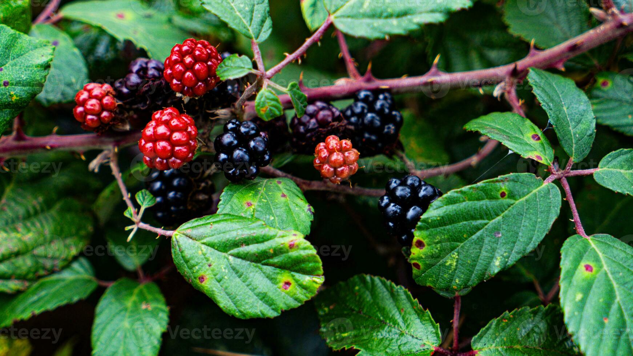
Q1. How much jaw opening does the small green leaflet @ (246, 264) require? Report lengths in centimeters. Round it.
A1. 3 cm

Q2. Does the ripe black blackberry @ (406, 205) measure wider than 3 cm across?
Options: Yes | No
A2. No

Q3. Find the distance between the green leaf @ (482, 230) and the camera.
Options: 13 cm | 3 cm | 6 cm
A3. 13 cm

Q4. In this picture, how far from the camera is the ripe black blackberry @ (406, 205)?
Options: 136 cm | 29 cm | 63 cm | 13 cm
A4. 13 cm

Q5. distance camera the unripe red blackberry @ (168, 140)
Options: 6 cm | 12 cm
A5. 12 cm

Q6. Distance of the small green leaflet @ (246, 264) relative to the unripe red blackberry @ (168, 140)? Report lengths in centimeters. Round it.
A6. 4 cm

